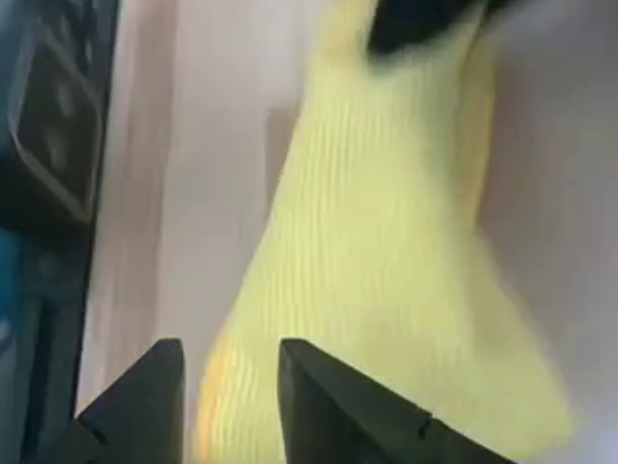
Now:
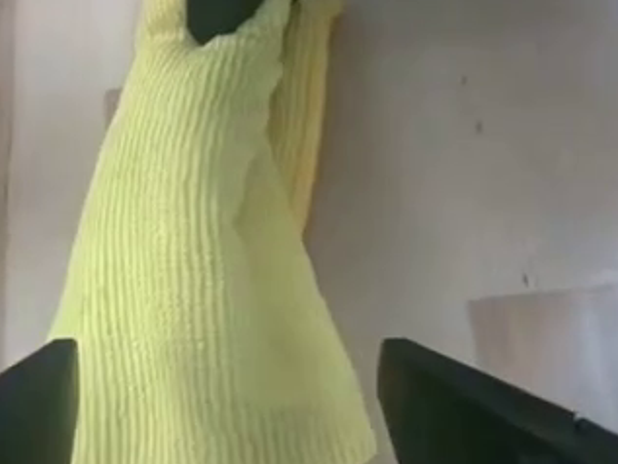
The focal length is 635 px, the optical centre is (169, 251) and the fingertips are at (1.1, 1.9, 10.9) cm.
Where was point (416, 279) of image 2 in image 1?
[586, 294]
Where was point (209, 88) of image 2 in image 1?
[406, 103]
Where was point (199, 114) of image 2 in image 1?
[399, 122]
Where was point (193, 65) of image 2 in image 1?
[384, 84]
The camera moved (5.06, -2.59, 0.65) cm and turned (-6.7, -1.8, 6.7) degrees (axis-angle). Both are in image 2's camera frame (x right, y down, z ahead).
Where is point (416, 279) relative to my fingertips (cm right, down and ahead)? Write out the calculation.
In image 1: (586, 294)
Lens distortion: small
With the camera's turn undone = (586, 294) rotated by (6.7, 1.8, -6.7) degrees = (615, 169)
Disparity in x = 615 − 416 = 199 px
Pixels from centre = 615 − 169 = 446 px
Depth = (focal length × move right − pixels from centre × move ahead) ÷ disparity = (635 × 5.06 − 446 × 0.65) ÷ 199 = (3213.1 − 289.9) ÷ 199 = 2923.2 ÷ 199 = 14.7 cm
Right of the camera = (x − centre x) × depth ÷ focal length = (416 − 169) × 14.7 ÷ 635 = 5.7 cm
Down from the camera = (y − centre y) × depth ÷ focal length = (279 − 251) × 14.7 ÷ 635 = 0.6 cm
Offset = (right, down, depth) − fingertips = (5.7, 0.6, 14.7) − (1.1, 1.9, 10.9) = (4.6, -1.3, 3.8) cm
Would closing now pinch that exact spot? no
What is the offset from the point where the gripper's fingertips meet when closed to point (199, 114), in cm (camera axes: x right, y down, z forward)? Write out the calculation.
In image 1: (399, 122)
Lens distortion: small
With the camera's turn undone = (399, 122) rotated by (6.7, 1.8, -6.7) degrees = (408, 12)
Disparity in x = 408 − 199 = 209 px
Pixels from centre = 408 − 169 = 239 px
Depth = (focal length × move right − pixels from centre × move ahead) ÷ disparity = (635 × 5.06 − 239 × 0.65) ÷ 209 = (3213.1 − 155.35) ÷ 209 = 3057.75 ÷ 209 = 14.6 cm
Right of the camera = (x − centre x) × depth ÷ focal length = (199 − 169) × 14.6 ÷ 635 = 0.7 cm
Down from the camera = (y − centre y) × depth ÷ focal length = (114 − 251) × 14.6 ÷ 635 = -3.1 cm
Offset = (right, down, depth) − fingertips = (0.7, -3.1, 14.6) − (1.1, 1.9, 10.9) = (-0.4, -5.0, 3.7) cm
Would closing now pinch that exact spot? no
